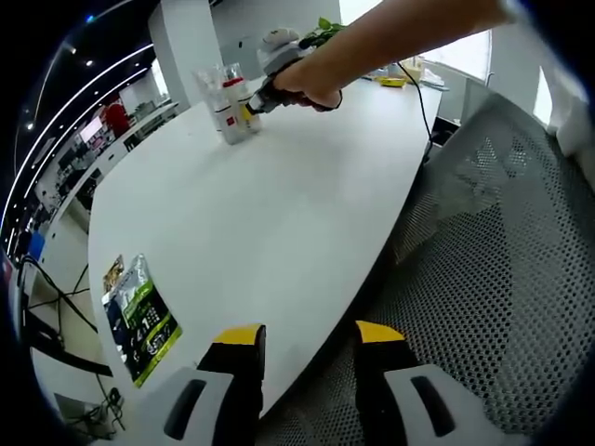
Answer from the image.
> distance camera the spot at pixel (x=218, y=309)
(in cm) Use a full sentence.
From where the picture was taken, the spot at pixel (x=218, y=309) is about 16.0 cm away.
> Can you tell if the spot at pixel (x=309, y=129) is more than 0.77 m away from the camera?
No
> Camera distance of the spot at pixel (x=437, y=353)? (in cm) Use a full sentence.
The distance between the lens and the spot at pixel (x=437, y=353) is 9.3 cm.
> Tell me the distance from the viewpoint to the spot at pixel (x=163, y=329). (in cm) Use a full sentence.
From the lens, the spot at pixel (x=163, y=329) is about 14.8 cm away.
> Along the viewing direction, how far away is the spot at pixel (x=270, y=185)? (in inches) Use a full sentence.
Measured from the camera, the spot at pixel (x=270, y=185) is 9.9 in away.
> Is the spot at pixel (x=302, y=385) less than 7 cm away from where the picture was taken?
No
